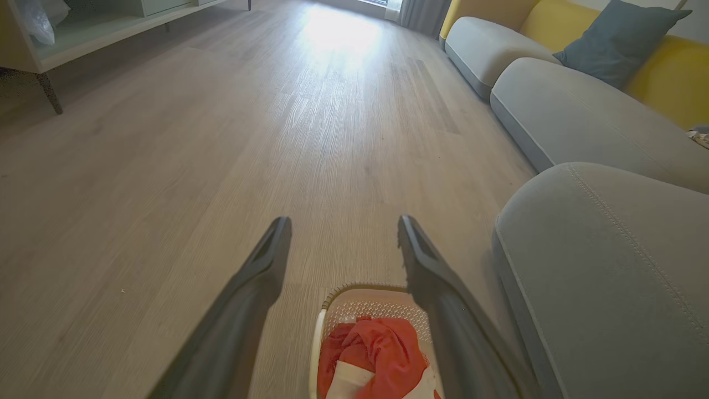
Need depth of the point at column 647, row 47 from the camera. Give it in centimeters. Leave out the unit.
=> 121.9
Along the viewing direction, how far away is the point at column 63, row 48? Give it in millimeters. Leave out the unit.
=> 767
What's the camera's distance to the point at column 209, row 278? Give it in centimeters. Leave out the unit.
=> 55.9
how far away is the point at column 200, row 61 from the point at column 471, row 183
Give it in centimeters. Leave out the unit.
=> 135.4
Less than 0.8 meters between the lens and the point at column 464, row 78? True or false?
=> false
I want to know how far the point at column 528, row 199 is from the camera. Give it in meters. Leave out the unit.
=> 0.606
